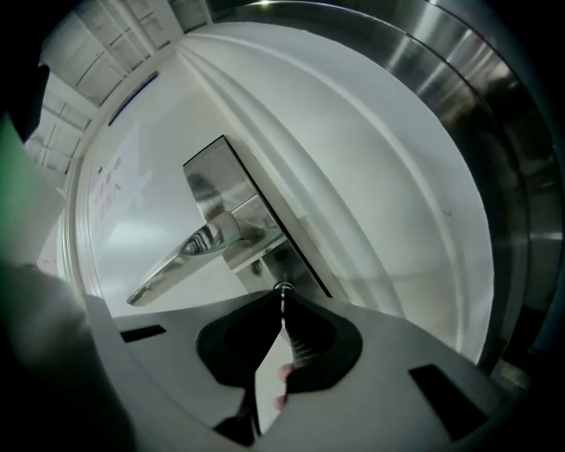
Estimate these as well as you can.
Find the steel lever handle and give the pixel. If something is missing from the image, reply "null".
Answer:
(191,251)
